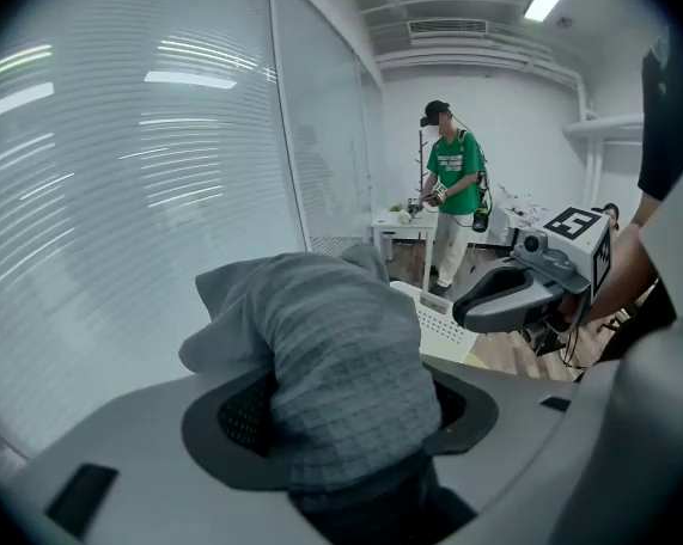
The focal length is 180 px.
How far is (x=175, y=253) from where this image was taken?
0.34 meters

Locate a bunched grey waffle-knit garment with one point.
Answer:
(330, 343)

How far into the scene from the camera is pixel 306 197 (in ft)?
2.49

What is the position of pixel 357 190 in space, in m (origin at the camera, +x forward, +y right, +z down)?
(1.281, 0.117, -0.617)

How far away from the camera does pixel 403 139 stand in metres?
2.09

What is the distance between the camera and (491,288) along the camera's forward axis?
14.6 cm

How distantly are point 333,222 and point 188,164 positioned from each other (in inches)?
30.09

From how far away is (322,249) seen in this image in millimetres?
937

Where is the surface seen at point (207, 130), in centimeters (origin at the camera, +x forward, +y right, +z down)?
(33.8, -35.8, -37.8)

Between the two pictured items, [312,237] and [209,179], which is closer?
[209,179]

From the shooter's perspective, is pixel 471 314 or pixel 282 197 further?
pixel 282 197

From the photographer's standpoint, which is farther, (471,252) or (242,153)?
(471,252)

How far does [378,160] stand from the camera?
176.5 cm

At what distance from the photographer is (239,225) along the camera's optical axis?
501 mm

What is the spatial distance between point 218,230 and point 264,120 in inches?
16.85

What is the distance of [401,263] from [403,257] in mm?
188

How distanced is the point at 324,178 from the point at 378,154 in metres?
1.30

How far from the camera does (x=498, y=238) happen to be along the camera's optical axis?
2274 millimetres
